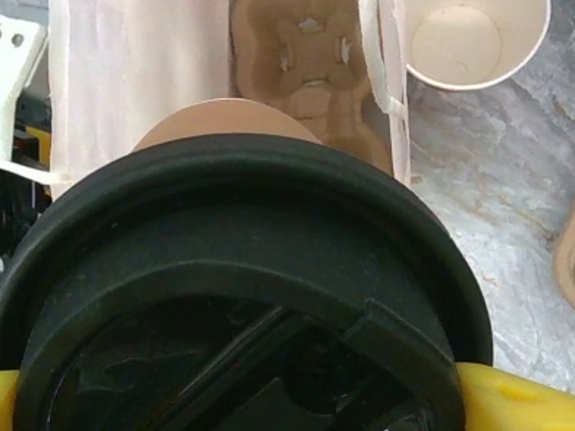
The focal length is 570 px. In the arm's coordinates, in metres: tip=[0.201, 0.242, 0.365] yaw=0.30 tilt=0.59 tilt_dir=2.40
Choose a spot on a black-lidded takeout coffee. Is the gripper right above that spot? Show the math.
Black-lidded takeout coffee: at (242, 273)
Going straight down, the gripper lands at: (235, 402)
Error right in the image ≈ 0.008 m
Error up in the image ≈ 0.024 m
Image right, in the arm's axes = (cos(yaw), sin(yaw)) = (cos(0.30), sin(0.30)) = (0.955, 0.296)
Image up, in the arm's axes = (-sin(yaw), cos(yaw)) = (-0.296, 0.955)
Move = error right × image right + error up × image up = 0.008 × (0.955, 0.296) + 0.024 × (-0.296, 0.955) = (0.001, 0.025) m
New position = tip + move = (0.201, 0.242) + (0.001, 0.025) = (0.202, 0.267) m
Length of the move = √(0.001² + 0.025²) = 0.025 m
Lined up (within 0.02 m)? 0.025 ≥ 0.02, so no
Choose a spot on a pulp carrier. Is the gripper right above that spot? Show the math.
Pulp carrier: at (307, 53)
Going straight down, the gripper lands at: (235, 402)
Error right in the image ≈ -0.049 m (measured in the arm's xy plane; from this camera angle, the point appears right of the landing spot)
Error up in the image ≈ 0.151 m
Image right, in the arm's axes = (cos(yaw), sin(yaw)) = (cos(0.30), sin(0.30)) = (0.955, 0.296)
Image up, in the arm's axes = (-sin(yaw), cos(yaw)) = (-0.296, 0.955)
Move = error right × image right + error up × image up = -0.049 × (0.955, 0.296) + 0.151 × (-0.296, 0.955) = (-0.091, 0.130) m
New position = tip + move = (0.201, 0.242) + (-0.091, 0.130) = (0.110, 0.372) m
Length of the move = √((-0.091)² + 0.130²) = 0.159 m
Lined up (within 0.02 m)? 0.159 ≥ 0.02, so no
